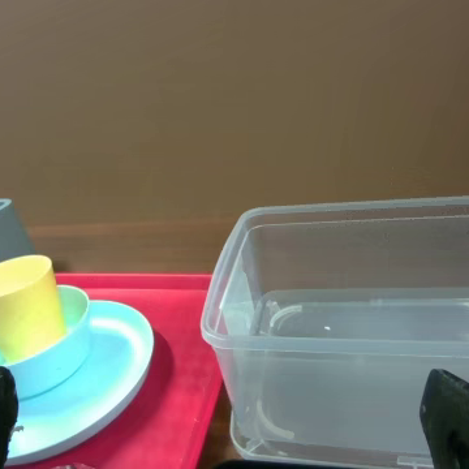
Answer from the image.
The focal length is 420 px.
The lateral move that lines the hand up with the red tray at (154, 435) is 4.7 cm to the left.
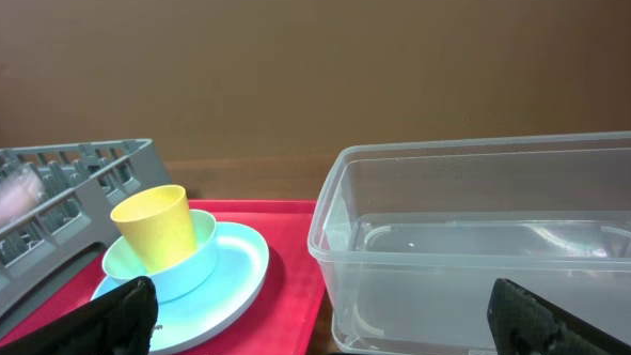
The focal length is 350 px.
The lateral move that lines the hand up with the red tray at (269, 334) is 4.7 cm to the left.
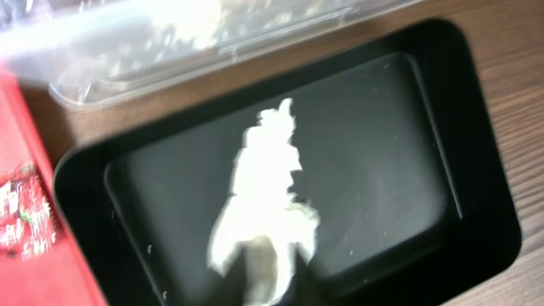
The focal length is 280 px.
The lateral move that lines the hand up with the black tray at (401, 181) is 10.7 cm to the right.
